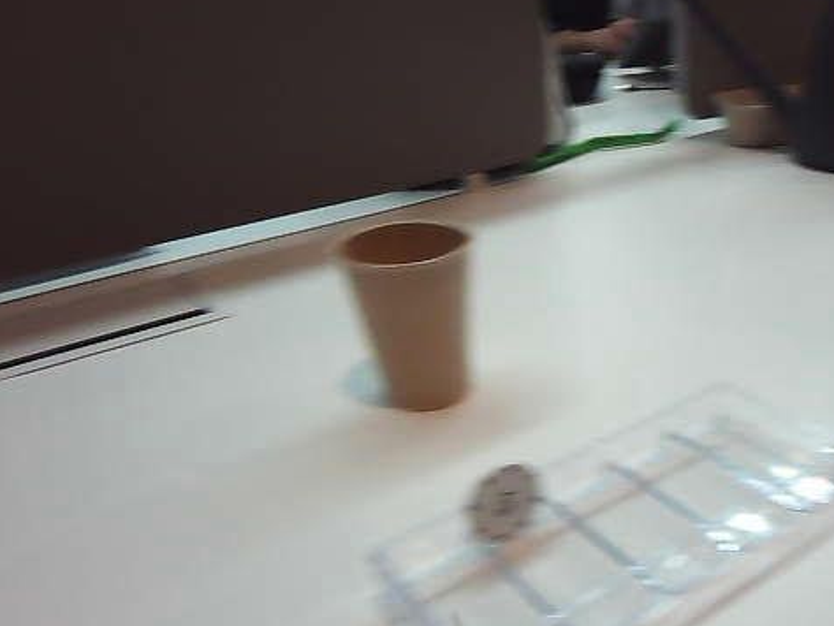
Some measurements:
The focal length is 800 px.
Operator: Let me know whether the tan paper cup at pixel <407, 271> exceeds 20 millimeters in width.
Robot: Yes
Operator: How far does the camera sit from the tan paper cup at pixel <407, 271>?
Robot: 398 millimeters
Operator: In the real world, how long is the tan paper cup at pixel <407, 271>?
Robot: 106 millimeters
